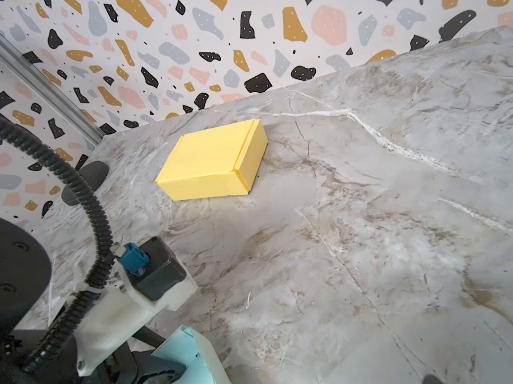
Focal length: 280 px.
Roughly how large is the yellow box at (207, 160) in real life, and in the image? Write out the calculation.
Actual size ≈ 15.9 cm
Opposite edges: (164, 164), (262, 156)
Apparent size = √((262 − 164)² + (164 − 156)²) = 98 px
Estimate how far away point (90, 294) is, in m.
0.17
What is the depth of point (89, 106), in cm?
72.1
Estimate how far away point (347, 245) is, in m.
0.29
